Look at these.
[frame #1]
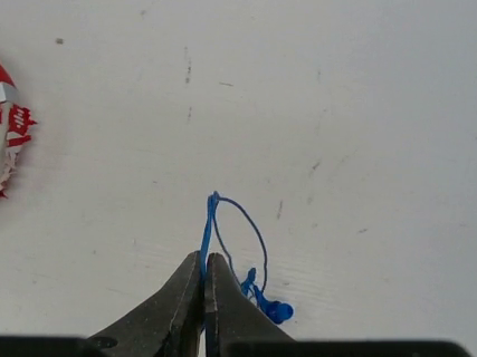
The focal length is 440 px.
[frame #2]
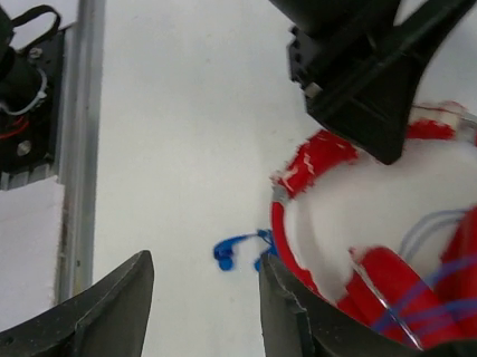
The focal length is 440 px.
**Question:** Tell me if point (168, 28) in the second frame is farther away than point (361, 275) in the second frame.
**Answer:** yep

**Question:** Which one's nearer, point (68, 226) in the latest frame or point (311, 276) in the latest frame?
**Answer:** point (311, 276) in the latest frame

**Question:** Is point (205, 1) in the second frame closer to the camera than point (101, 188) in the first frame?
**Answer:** nope

